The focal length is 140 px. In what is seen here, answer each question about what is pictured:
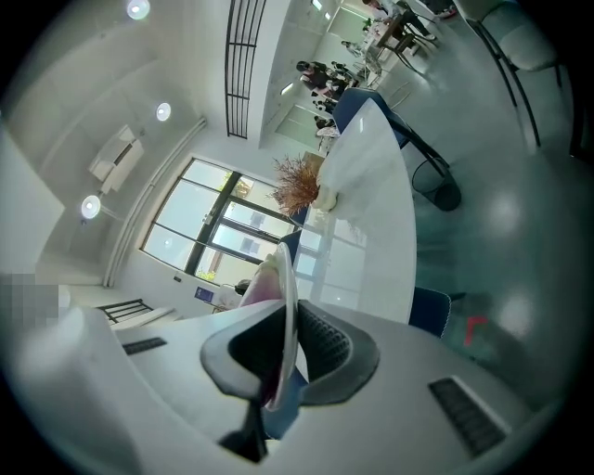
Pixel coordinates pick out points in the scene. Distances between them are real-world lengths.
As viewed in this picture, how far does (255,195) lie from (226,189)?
169.7 centimetres

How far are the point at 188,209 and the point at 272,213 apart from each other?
184.71 inches

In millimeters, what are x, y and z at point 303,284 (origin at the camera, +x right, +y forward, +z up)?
(39, 921, -321)

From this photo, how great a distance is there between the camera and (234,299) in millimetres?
5099

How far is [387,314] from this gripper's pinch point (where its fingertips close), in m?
0.367

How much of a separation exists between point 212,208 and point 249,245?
2.918 meters

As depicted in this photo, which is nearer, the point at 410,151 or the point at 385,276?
the point at 385,276

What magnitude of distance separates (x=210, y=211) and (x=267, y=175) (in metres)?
3.867

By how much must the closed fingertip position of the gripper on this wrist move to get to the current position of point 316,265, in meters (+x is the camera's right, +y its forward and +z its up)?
(0.116, 0.735, -0.123)

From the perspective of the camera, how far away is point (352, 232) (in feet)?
2.001

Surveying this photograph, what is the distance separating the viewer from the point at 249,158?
774.2 cm

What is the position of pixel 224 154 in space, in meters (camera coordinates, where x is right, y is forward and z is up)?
(-4.565, 7.338, 5.101)

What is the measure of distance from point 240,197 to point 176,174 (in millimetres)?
4287

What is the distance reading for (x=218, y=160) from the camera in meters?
7.185

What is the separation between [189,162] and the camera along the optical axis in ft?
22.815

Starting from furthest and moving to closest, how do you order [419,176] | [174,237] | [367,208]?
[174,237]
[419,176]
[367,208]

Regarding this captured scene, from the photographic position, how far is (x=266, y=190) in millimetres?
8117

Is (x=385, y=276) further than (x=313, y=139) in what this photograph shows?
No

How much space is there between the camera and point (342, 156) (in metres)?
1.035

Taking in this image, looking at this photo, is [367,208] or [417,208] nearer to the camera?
[367,208]

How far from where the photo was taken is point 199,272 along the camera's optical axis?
593.6cm

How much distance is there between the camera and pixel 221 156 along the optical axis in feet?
23.869

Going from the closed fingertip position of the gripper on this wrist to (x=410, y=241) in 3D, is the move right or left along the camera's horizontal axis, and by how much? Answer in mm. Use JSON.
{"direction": "right", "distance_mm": 315}

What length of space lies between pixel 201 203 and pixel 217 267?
11.928 ft

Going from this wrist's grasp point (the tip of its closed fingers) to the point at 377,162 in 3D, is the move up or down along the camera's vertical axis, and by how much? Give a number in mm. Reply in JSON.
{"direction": "up", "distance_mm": 397}

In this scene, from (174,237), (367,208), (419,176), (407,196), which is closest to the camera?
(407,196)

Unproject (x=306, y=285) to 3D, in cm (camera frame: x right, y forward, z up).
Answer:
(5.5, 87.7, -31.2)
